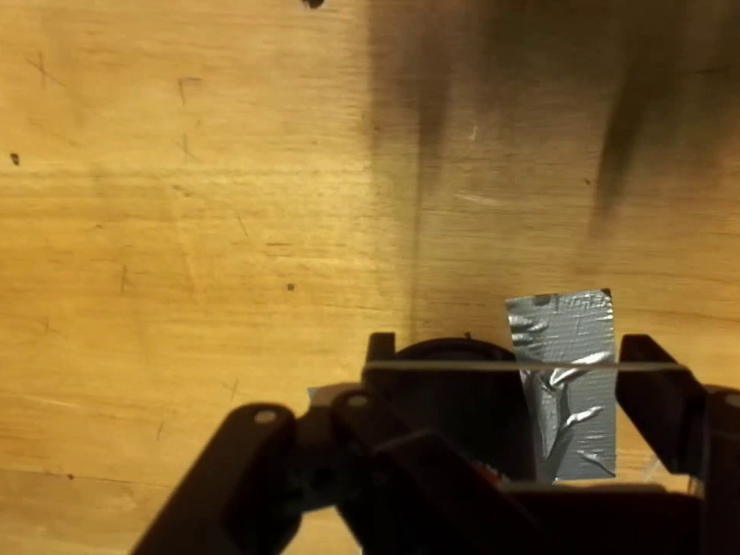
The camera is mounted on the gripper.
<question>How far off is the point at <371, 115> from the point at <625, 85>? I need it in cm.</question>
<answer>10.2cm</answer>
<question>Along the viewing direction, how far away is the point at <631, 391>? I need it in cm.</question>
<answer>15.2cm</answer>
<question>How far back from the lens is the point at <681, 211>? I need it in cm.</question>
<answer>23.5cm</answer>
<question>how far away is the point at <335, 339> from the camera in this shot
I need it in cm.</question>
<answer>30.3cm</answer>
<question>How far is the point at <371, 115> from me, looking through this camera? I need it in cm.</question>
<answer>24.0cm</answer>
